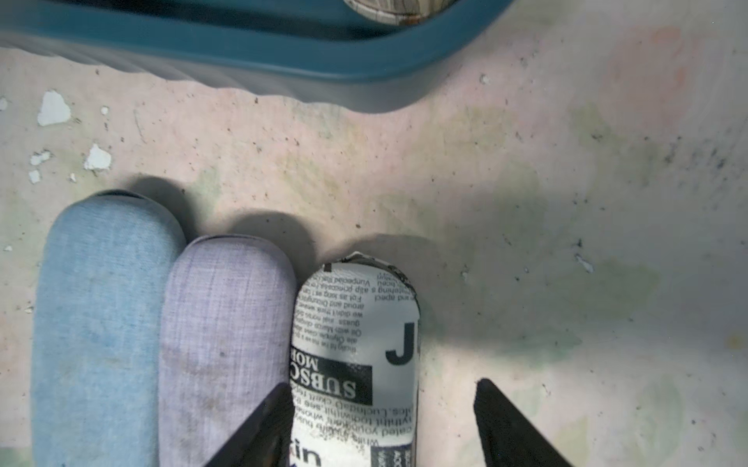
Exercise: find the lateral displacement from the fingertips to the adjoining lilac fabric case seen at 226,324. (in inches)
left by 2.6 in

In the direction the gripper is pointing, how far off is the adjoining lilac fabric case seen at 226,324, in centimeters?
2.5 cm

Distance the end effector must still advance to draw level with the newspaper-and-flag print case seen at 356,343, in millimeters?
14 mm

